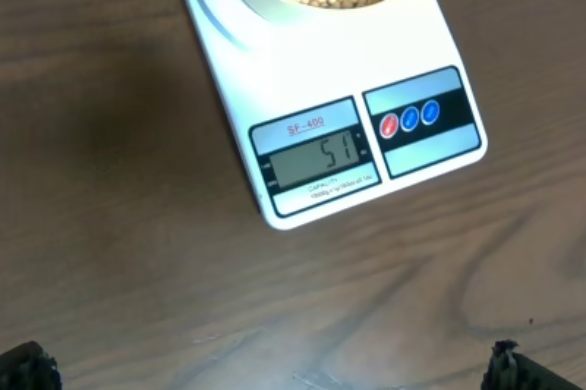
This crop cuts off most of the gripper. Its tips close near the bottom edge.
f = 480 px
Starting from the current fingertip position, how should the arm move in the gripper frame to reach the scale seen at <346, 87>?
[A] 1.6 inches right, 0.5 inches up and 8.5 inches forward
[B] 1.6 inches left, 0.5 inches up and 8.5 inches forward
A
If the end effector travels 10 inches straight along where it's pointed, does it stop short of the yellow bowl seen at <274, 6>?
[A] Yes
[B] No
B
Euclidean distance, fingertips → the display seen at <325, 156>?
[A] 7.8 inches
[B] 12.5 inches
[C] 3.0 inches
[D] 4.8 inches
A
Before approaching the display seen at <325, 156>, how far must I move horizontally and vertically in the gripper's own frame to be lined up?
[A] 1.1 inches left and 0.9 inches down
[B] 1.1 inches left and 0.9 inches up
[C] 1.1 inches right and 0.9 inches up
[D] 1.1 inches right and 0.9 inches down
D
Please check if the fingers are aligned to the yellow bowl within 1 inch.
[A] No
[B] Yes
A
